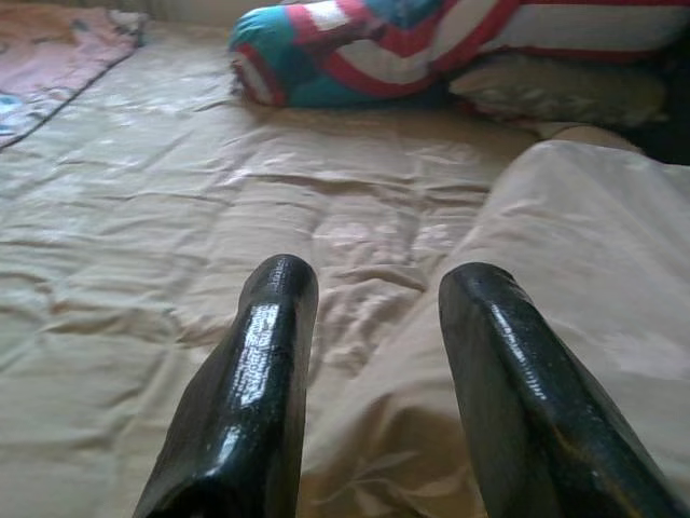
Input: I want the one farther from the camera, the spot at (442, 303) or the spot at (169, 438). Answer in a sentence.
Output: Of the two, the spot at (442, 303) and the spot at (169, 438), the farther is the spot at (442, 303).
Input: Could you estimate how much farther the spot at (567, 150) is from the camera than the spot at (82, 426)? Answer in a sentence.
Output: The extra depth of the spot at (567, 150) over the spot at (82, 426) is 9.1in.
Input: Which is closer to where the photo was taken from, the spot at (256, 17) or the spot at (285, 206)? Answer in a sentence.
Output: Of the spot at (256, 17) and the spot at (285, 206), the camera is closer to the spot at (285, 206).
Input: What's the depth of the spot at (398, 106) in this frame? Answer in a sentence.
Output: From the viewpoint of this photo, the spot at (398, 106) is 35.7in away.
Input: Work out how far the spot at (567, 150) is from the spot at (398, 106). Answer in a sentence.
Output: Measured point to point, the spot at (567, 150) and the spot at (398, 106) are 16.2in apart.
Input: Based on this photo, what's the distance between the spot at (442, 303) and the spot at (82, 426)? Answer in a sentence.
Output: Measured point to point, the spot at (442, 303) and the spot at (82, 426) are 14.6in apart.
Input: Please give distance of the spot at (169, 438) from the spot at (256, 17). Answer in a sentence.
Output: Measured in 3D, the distance from the spot at (169, 438) to the spot at (256, 17) is 35.7in.
